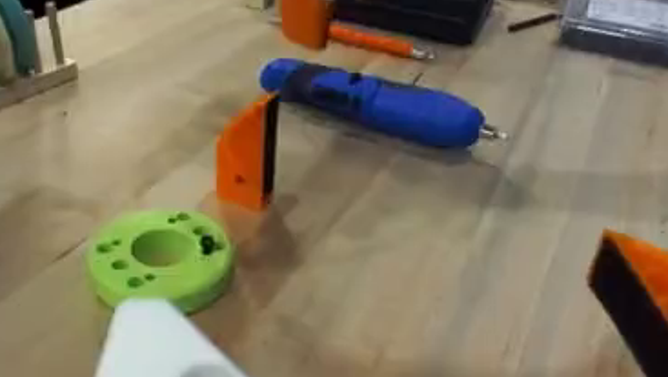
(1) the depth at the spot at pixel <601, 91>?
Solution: 0.721 m
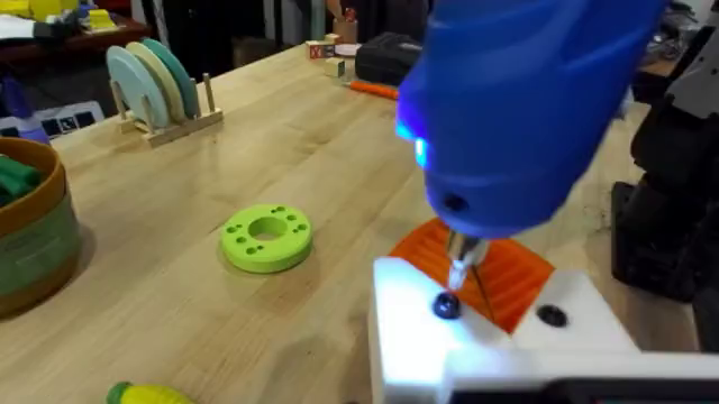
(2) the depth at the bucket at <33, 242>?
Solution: 0.314 m
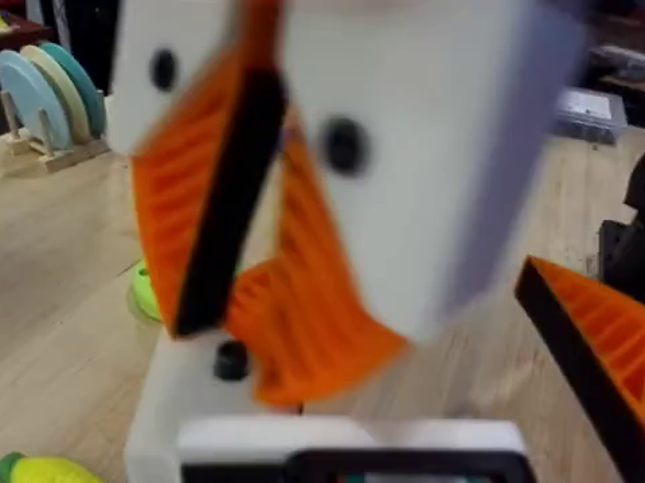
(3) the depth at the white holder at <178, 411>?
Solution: 0.140 m
